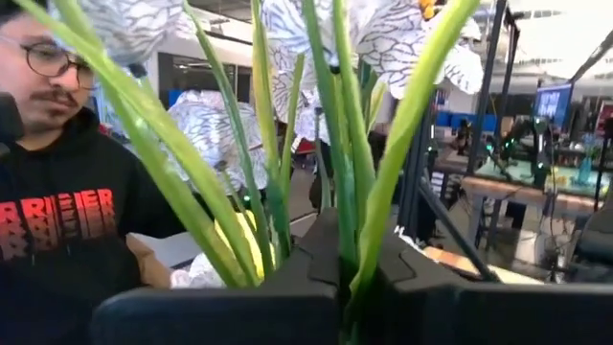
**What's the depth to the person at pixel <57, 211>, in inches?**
20.2

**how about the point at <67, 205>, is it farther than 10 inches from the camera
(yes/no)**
yes

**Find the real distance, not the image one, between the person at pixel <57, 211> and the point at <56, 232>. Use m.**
0.036

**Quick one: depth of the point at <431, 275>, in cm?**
6.1

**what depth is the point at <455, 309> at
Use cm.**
3.9

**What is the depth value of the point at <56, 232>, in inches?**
20.2

